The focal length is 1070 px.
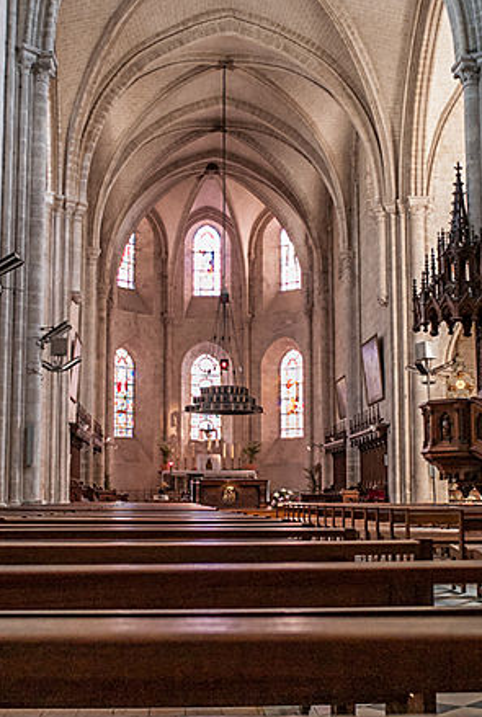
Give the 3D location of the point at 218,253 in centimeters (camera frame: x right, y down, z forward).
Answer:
(-86, -391, 4011)

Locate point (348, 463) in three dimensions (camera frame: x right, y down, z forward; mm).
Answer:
(2990, 2901, 29746)

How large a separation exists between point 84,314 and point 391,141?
9.43 metres

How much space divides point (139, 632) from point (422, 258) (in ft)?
76.7

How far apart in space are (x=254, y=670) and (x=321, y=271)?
33.3 m

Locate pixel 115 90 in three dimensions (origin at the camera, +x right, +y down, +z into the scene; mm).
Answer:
(-2954, -6289, 25185)

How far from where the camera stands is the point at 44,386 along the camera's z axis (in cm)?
1967

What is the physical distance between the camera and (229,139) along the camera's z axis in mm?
33979

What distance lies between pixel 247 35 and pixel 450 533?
19.1 meters

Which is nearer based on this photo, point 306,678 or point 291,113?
point 306,678

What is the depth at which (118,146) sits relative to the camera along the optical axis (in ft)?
97.6

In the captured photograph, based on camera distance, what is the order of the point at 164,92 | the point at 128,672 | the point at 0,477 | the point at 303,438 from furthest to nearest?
the point at 303,438 → the point at 164,92 → the point at 0,477 → the point at 128,672

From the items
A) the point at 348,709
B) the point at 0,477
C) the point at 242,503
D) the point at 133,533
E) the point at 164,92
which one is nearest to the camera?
the point at 348,709

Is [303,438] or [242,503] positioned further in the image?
[303,438]

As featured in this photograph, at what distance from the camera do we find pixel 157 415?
38.5m

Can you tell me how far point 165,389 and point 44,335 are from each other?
21.7 meters

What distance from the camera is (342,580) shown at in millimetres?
2099

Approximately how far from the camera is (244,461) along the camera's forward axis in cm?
3661

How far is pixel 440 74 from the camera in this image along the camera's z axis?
23.6 meters

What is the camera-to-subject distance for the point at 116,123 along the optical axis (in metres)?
29.3

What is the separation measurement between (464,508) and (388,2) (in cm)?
1815

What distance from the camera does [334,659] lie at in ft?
3.57

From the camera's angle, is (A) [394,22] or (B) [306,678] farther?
(A) [394,22]
